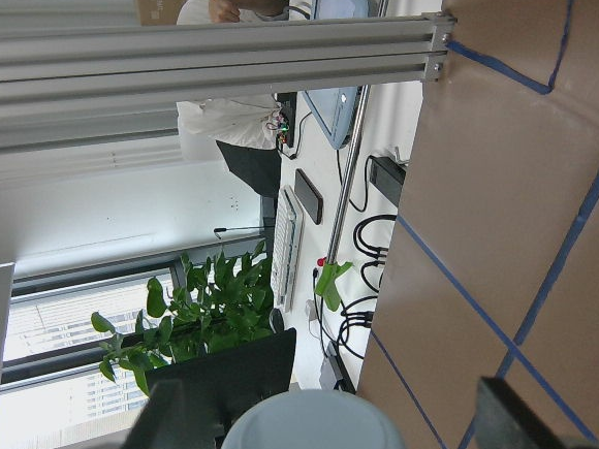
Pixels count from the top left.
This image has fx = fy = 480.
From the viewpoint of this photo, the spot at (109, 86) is 0.40 meters away.
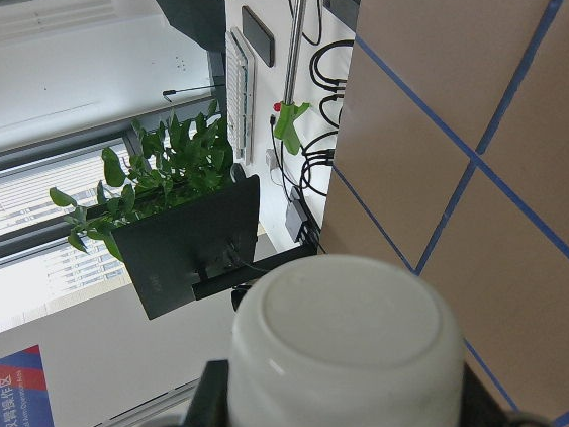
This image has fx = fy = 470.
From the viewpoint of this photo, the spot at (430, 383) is 0.11 meters away.
